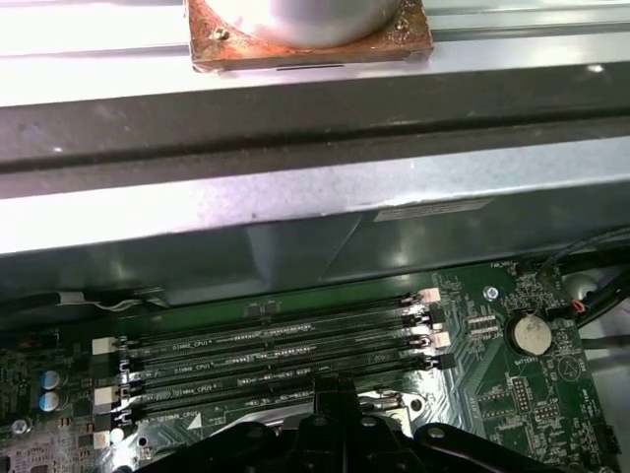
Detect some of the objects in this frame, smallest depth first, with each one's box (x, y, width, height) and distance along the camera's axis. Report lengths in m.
green motherboard: [0, 261, 618, 212], 0.197 m
copper heatsink: [188, 0, 245, 72], 0.239 m

